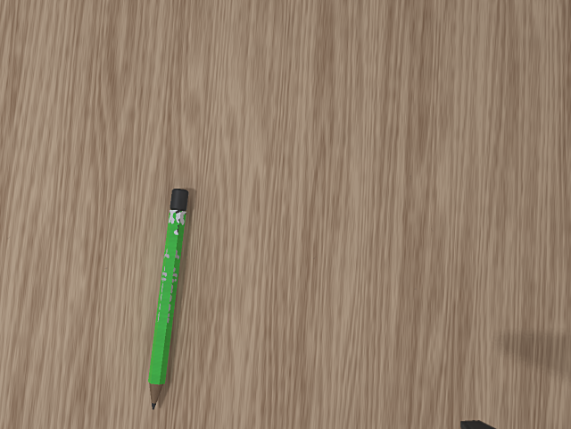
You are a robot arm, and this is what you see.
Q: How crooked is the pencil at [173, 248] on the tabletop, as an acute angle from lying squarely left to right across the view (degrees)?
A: 84
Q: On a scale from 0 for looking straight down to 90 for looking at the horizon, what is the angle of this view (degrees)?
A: 4
